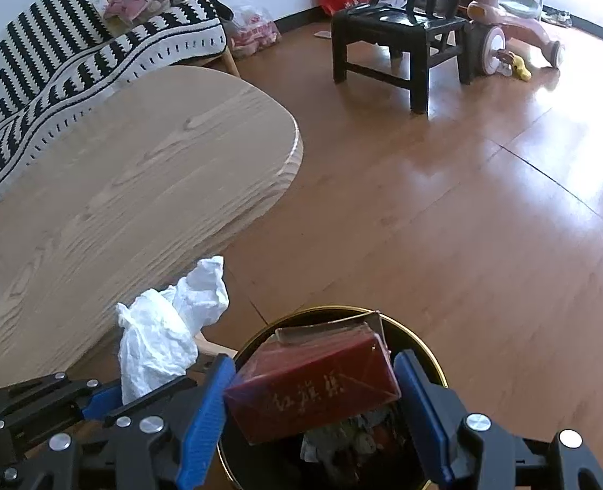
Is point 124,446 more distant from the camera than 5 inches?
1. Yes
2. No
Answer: 2
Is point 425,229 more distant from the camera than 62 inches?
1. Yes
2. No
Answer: 2
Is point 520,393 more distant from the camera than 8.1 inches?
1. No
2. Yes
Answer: 2
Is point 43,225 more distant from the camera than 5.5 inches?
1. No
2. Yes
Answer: 2
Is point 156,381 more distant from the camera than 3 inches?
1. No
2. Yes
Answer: 2
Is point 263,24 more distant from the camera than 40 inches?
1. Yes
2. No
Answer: 1
